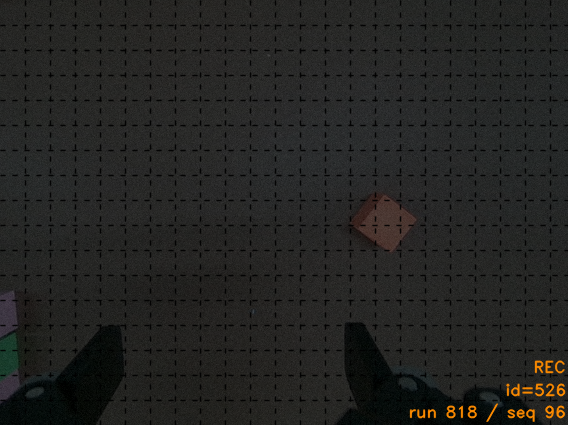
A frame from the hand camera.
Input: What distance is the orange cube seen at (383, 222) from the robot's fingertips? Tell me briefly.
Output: From the end effector fingertips to the orange cube seen at (383, 222) it is 16.4 inches.
